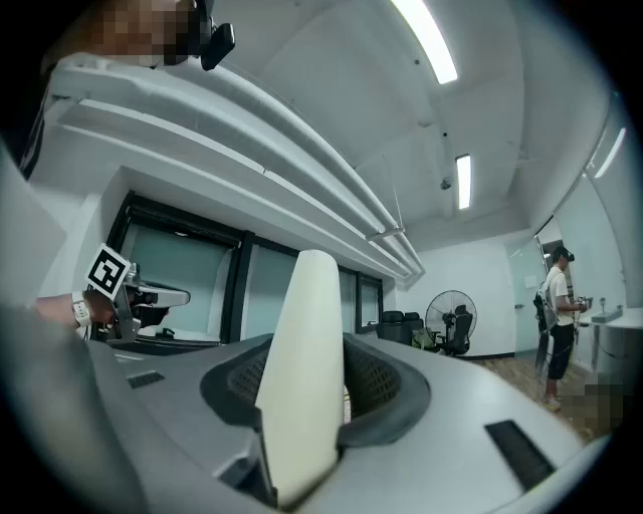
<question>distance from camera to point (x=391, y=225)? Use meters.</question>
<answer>1.343m</answer>
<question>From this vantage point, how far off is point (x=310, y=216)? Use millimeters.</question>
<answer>1254mm</answer>
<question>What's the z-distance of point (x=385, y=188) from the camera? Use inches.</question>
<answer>97.8in</answer>
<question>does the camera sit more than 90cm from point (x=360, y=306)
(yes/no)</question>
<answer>yes</answer>
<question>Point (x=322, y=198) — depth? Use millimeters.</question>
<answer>1033mm</answer>
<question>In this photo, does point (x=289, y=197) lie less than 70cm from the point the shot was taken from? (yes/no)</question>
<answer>no</answer>
